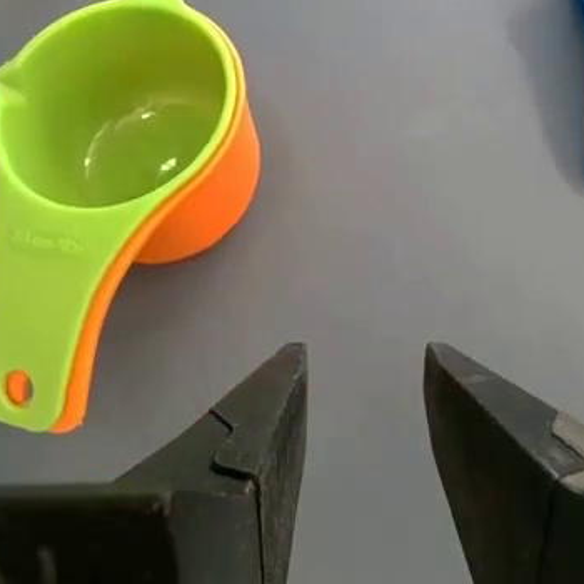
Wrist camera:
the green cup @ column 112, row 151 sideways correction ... 3.7 inches to the left
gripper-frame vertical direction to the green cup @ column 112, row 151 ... up
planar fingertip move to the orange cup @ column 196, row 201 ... 2.1 inches to the left; 0.8 inches up
